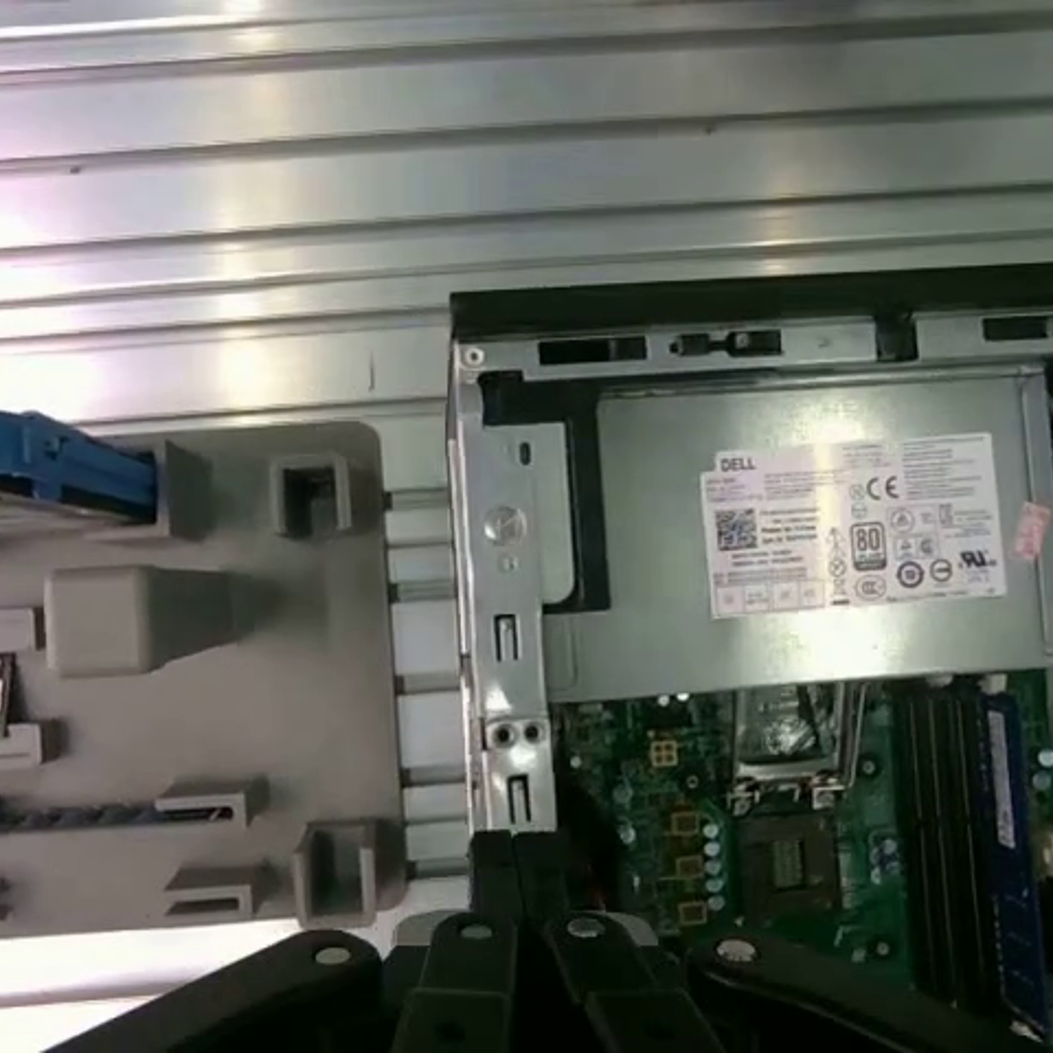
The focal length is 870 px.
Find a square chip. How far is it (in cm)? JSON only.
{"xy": [788, 865], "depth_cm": 35.7}
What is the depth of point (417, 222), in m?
0.387
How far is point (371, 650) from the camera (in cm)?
37.0
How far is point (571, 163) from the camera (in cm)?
38.9
